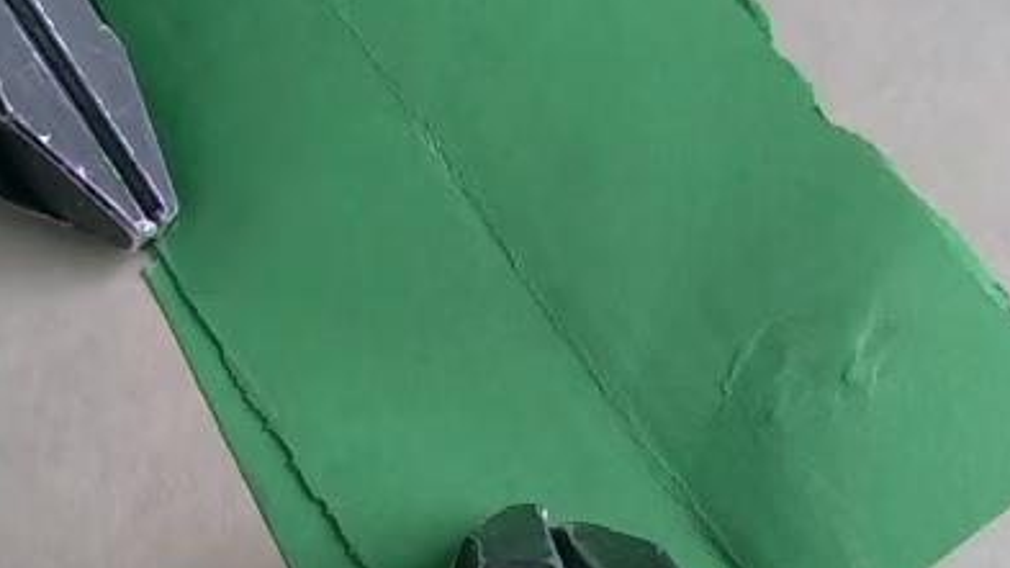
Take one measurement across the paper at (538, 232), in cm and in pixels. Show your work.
Actual size ≈ 8.2 cm
Edge pixels: (209, 395), (813, 98)
Size in the image = √((813 − 209)² + (395 − 98)²) = 673 px
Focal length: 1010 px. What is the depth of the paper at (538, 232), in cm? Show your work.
Distance = focal length × actual size ÷ size in the image = 1010 × 8.2 ÷ 673 = 12.3 cm
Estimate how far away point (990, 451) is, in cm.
10.6
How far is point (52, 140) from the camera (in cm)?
10.4
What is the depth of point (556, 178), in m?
0.121
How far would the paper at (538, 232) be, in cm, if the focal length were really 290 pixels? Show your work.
Distance = focal length × actual size ÷ size in the image = 290 × 8.2 ÷ 673 = 3.5 cm
